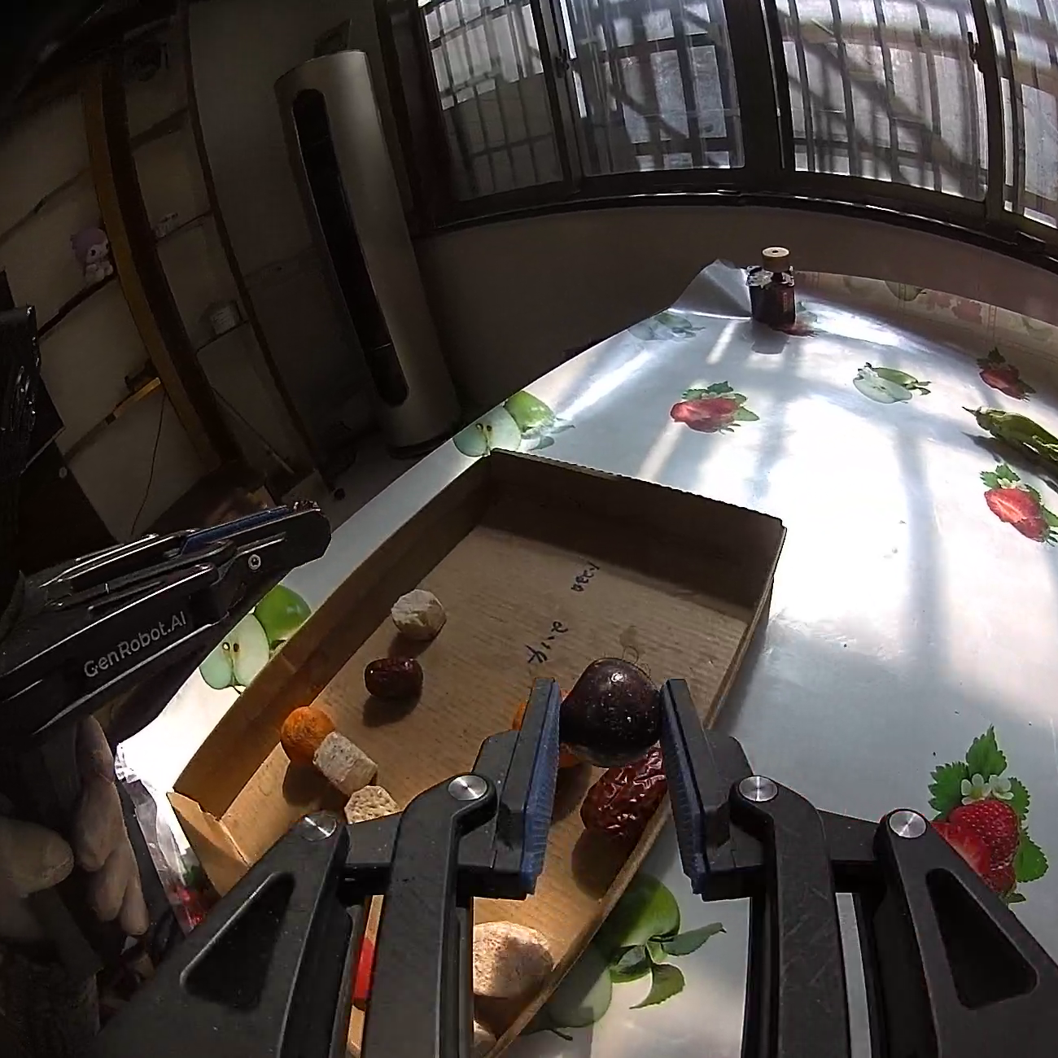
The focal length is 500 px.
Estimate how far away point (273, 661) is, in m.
0.221
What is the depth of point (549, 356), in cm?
167.7
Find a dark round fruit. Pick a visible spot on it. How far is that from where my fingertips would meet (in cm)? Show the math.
Where the fingertips would meet: at (608, 699), depth ≈ 12.9 cm
Dark round fruit: at (609, 710), depth ≈ 10.7 cm
Ahead = object depth - fingertip depth = 10.7 - 12.9 = -2.2 cm
Right of the fingertips ≈ 0.0 cm
Down from the fingertips ≈ -0.4 cm
Total distance = √(ahead² + right² + down²) = √((-2.2)² + 0.0² + (-0.4)²) = 2.2 cm
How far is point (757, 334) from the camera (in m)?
0.517
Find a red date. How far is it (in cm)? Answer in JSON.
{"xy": [618, 806], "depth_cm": 16.5}
